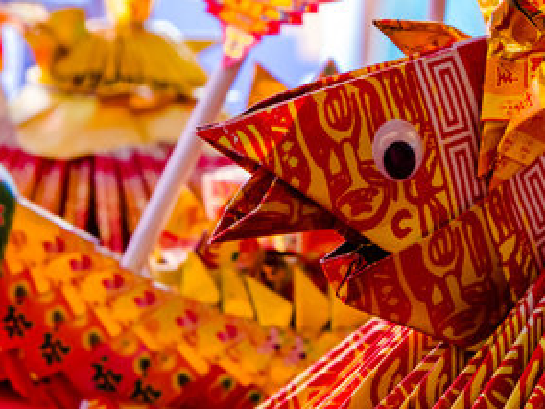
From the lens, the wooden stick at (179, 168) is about 103.5cm away.
